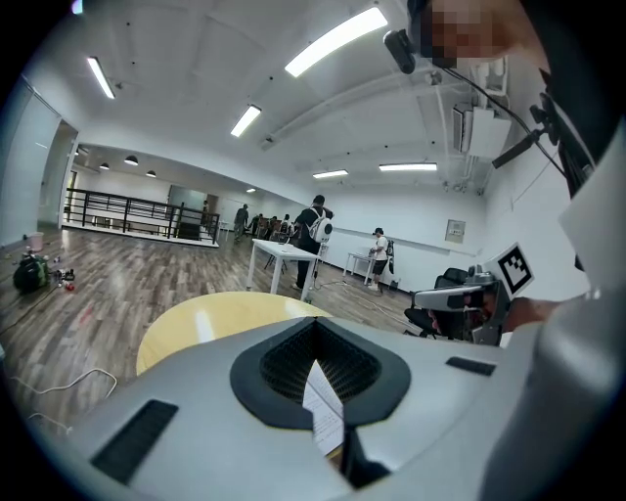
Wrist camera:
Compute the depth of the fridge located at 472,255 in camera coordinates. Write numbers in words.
Not in frame.
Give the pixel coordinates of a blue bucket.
Not visible.
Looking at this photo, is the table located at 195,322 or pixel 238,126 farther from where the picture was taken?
Pixel 238,126.
